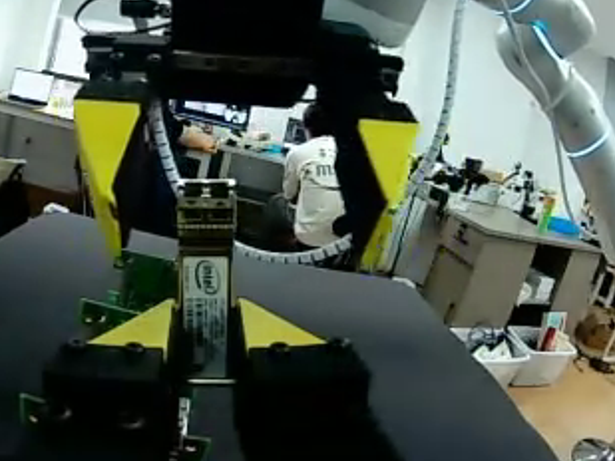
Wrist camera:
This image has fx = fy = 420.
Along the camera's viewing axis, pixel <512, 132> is 3275 millimetres out.
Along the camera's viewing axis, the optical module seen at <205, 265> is 116 millimetres out.
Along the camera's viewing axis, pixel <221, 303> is 119 millimetres out.
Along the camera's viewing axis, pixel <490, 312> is 2036 millimetres out.
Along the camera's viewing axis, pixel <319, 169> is 2030 millimetres out.
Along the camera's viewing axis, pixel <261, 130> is 2944 millimetres out.
